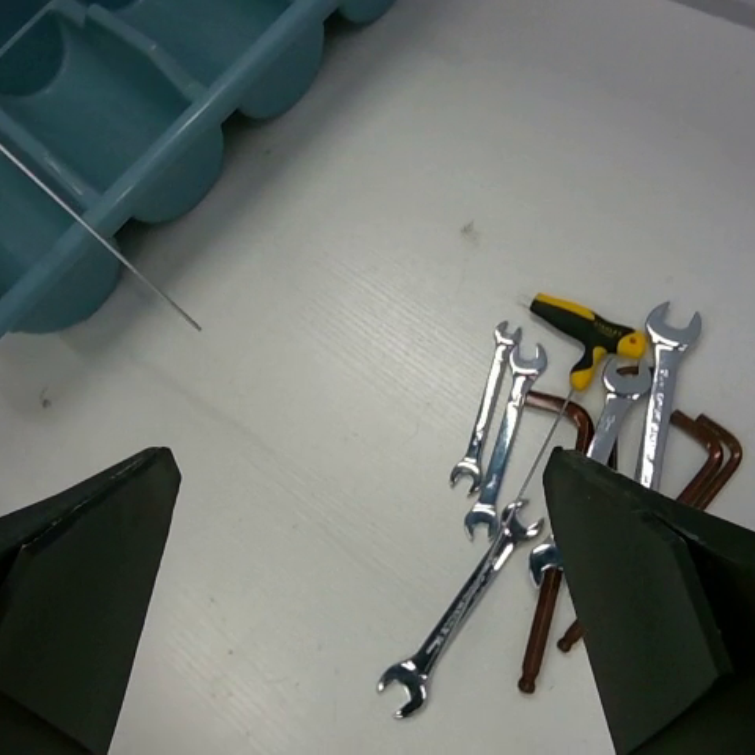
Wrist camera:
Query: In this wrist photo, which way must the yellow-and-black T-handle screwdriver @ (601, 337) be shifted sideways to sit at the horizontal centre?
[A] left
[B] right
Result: [A] left
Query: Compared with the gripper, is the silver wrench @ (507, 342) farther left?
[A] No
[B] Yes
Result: [A] No
